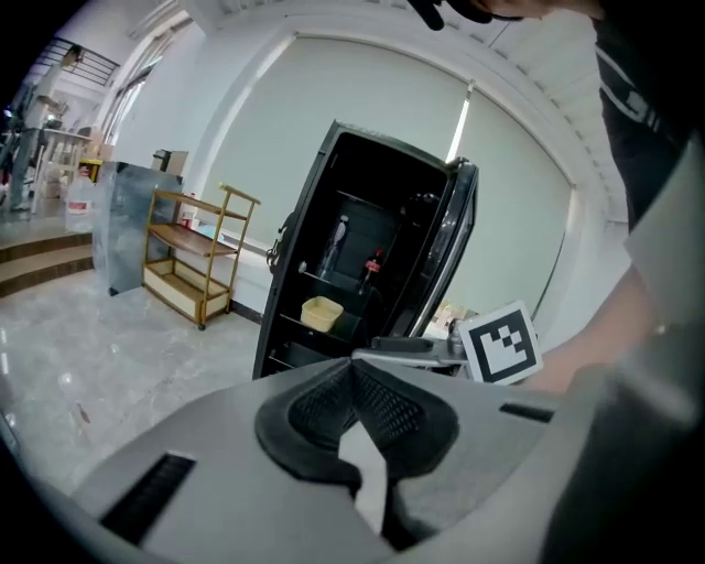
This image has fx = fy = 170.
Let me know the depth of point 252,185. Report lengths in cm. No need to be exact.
Around 105 centimetres

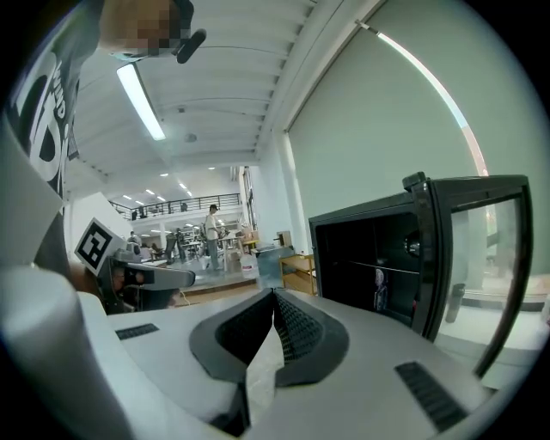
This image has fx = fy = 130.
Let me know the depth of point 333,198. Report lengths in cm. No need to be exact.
Around 128 centimetres

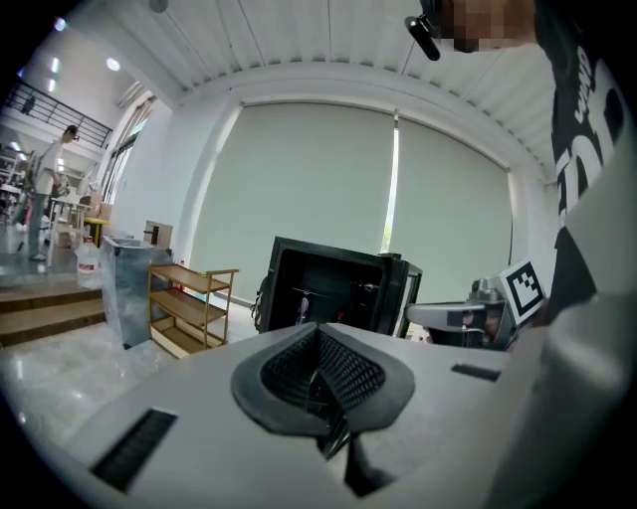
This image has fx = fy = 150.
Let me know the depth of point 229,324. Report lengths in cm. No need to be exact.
Around 101 centimetres

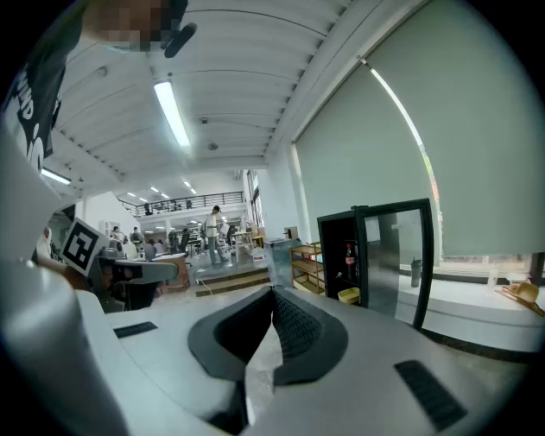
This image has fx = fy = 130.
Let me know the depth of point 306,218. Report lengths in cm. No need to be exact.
Around 225 centimetres

